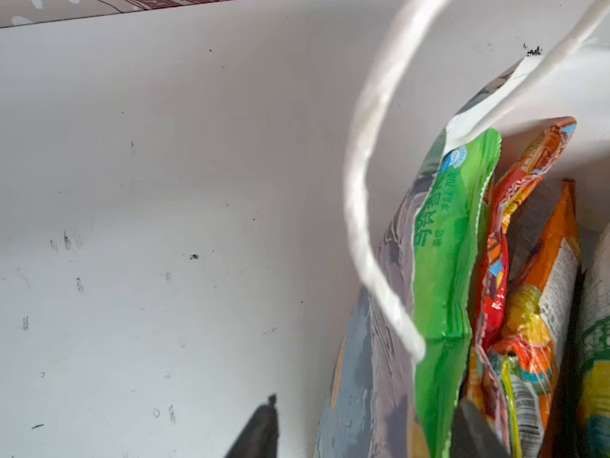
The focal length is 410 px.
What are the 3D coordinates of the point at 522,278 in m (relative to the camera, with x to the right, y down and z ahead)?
(0.106, 0.022, 0.192)

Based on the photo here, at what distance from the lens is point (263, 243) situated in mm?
378

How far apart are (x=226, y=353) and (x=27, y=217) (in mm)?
191

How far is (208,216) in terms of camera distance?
38.2 centimetres

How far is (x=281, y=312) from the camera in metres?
0.36

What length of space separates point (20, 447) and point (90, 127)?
23.5 cm

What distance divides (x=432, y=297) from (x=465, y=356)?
2.4 centimetres

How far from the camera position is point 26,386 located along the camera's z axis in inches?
13.18

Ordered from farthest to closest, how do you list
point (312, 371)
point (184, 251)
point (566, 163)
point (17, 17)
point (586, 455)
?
point (17, 17)
point (184, 251)
point (312, 371)
point (566, 163)
point (586, 455)

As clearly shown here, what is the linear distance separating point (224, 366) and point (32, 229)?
18.6 cm

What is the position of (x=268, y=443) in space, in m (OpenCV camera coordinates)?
(-0.006, 0.040, 0.090)

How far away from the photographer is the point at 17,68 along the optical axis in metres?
0.41

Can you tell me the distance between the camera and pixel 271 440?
0.09 m

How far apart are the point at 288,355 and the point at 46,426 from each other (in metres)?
0.17

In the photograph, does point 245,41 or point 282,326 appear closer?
point 282,326

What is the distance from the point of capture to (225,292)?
1.194ft

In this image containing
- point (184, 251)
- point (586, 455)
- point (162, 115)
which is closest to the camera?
point (586, 455)

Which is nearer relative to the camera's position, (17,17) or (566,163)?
(566,163)

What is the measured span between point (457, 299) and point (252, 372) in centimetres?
22.4

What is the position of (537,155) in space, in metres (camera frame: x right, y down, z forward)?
(0.113, -0.033, 0.185)

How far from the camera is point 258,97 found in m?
0.42

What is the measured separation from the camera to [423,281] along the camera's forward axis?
16.9 cm

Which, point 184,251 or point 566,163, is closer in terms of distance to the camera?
point 566,163
